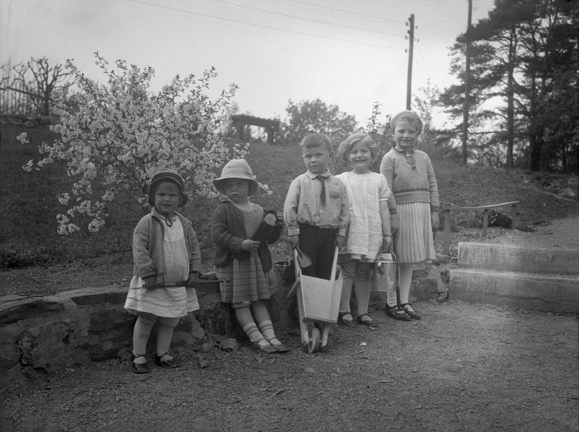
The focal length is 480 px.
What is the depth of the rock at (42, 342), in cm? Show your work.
Opposite edges: (18, 346), (69, 346)
Physical size ≈ 29.4 cm
Size in the image = 69 − 18 = 51 px
Distance = focal length × physical size / size in the image = 480 × 29.4 / 51 = 276.7 cm
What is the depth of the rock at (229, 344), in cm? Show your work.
Opposite edges: (219, 345), (238, 345)
Physical size ≈ 12.6 cm
Size in the image = 238 − 219 = 19 px
Distance = focal length × physical size / size in the image = 480 × 12.6 / 19 = 318.3 cm
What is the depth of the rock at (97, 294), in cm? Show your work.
Opposite edges: (58, 294), (128, 292)
Physical size ≈ 43.7 cm
Size in the image = √((128 − 58)² + (294 − 292)²) = 70 px
Distance = focal length × physical size / size in the image = 480 × 43.7 / 70 = 299.7 cm
